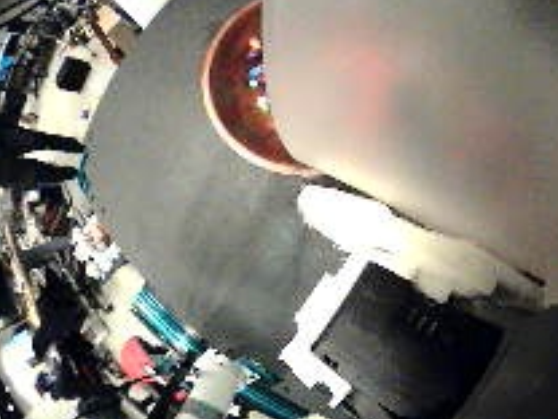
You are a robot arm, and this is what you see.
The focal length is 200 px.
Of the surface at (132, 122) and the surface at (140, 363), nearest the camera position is the surface at (132, 122).
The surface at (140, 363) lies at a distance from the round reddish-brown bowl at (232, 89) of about 55.6 inches.
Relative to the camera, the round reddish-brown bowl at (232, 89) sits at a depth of 7.5 inches.
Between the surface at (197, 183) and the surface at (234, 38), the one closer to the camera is the surface at (234, 38).
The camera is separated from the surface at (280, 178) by 10.2 inches.
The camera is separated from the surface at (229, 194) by 10.9 inches.
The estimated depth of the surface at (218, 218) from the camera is 11.3 inches.
